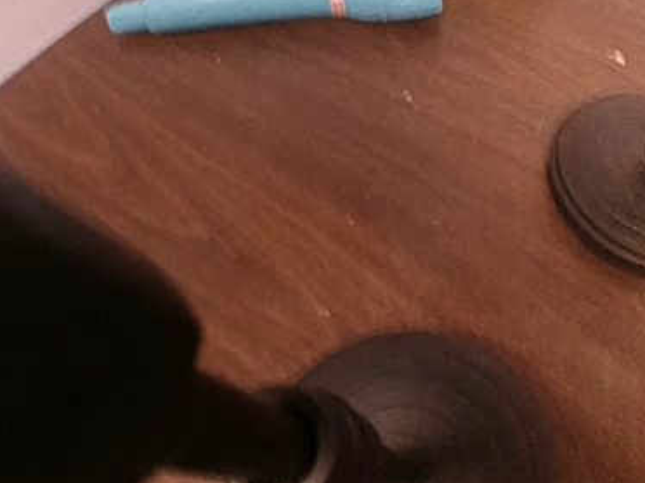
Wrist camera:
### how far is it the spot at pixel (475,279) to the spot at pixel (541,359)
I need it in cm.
4.8 centimetres.

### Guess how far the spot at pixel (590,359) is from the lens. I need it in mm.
233 millimetres.

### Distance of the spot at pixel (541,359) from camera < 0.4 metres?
Yes.

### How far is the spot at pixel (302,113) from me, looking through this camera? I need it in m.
0.333 metres.

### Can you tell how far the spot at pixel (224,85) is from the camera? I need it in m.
0.356 metres.

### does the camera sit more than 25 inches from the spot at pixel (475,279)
No.

